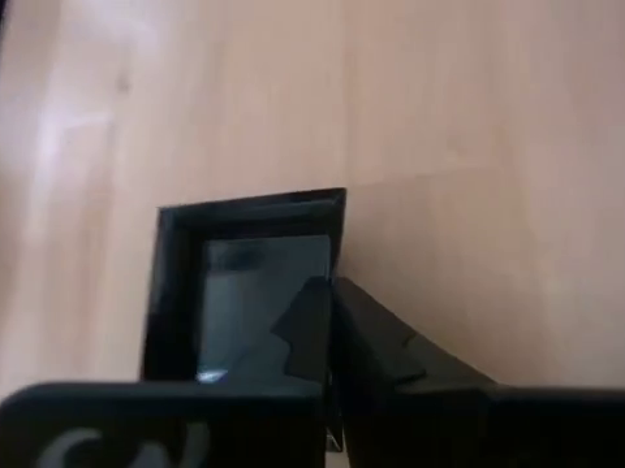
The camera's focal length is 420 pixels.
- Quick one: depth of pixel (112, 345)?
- Roughly 0.142m.
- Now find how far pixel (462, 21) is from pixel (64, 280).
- Roughly 0.165m.
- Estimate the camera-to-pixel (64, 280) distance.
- Roughly 0.156m.
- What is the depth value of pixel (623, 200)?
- Roughly 0.108m.
